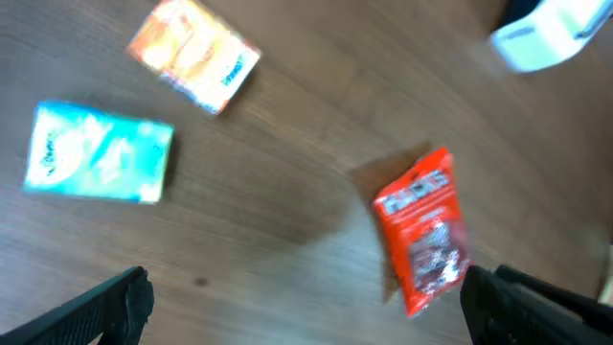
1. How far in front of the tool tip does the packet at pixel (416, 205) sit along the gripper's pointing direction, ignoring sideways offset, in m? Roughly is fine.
0.21 meters.
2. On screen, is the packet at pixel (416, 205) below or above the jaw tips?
Above.
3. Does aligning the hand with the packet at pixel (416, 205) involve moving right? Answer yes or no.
Yes.
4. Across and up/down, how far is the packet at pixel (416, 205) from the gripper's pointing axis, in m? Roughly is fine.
Right: 0.12 meters; down: 0.10 meters.
